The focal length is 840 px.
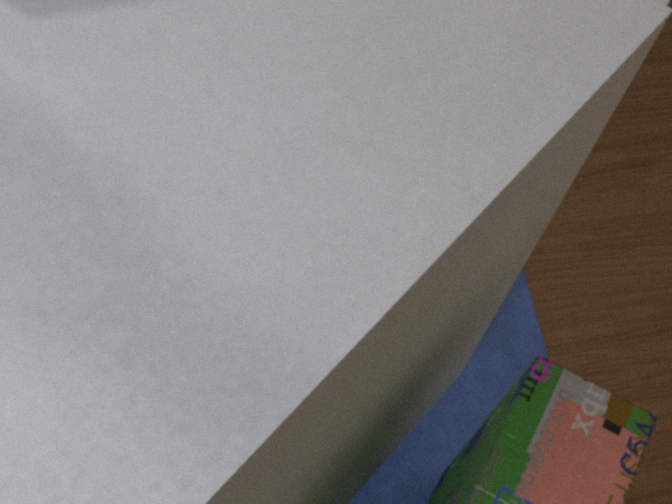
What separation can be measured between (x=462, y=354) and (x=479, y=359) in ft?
0.458

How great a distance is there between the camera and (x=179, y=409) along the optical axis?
23.9 centimetres

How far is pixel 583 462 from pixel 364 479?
280mm

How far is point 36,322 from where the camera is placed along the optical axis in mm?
248

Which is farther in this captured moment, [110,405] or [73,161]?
[73,161]

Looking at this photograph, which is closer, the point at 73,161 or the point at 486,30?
the point at 73,161

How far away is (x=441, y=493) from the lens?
0.569 meters

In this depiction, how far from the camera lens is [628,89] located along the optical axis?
6.672ft

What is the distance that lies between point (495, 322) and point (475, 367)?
47mm

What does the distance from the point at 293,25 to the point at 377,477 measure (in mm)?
465

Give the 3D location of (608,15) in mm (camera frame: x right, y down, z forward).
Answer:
(101, -87, 308)

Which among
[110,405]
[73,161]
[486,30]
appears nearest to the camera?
[110,405]

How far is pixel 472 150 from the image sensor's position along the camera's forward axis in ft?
0.920

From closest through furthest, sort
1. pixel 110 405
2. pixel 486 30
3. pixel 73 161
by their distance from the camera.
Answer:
pixel 110 405, pixel 73 161, pixel 486 30

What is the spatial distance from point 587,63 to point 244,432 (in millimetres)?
177

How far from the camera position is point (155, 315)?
25.1 cm

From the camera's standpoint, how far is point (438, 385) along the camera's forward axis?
0.606 m

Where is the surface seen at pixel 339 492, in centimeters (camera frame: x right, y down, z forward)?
(0.2, 15.5, 53.8)

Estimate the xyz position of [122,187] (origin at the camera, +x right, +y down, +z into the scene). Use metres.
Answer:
(-0.069, -0.021, 0.269)

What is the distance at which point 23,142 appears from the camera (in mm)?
275

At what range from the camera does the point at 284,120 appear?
0.282m

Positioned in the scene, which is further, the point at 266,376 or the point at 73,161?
the point at 73,161

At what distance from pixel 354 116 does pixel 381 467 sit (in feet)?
1.502
